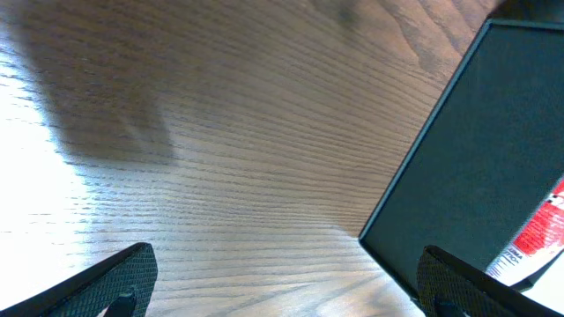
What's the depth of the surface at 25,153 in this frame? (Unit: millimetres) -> approximately 101 mm
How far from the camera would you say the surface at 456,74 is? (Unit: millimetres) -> approximately 192 mm
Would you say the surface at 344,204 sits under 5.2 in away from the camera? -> no
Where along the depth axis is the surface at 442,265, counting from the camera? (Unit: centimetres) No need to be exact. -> approximately 8 cm
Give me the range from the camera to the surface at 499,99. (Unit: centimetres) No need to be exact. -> approximately 17 cm
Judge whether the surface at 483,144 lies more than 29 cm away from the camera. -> no
